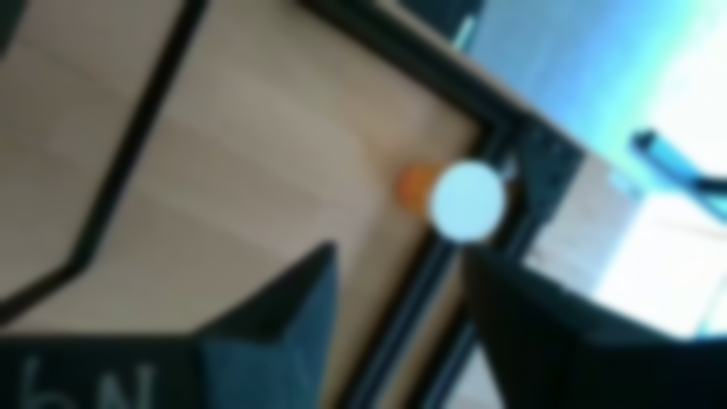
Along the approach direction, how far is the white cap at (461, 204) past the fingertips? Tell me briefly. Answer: Around 0.093 meters to go.
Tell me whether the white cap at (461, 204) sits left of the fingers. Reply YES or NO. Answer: NO.
